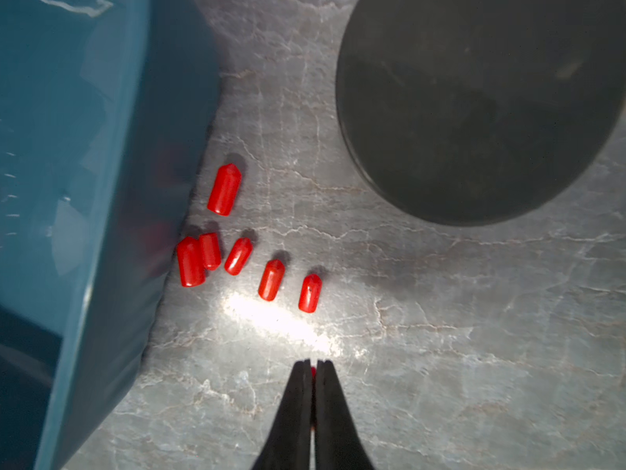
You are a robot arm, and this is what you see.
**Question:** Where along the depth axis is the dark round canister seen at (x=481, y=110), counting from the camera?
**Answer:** 65 millimeters.

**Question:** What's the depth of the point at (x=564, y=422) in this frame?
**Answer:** 139 millimeters.

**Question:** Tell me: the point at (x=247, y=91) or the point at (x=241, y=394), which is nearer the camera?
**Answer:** The point at (x=247, y=91).

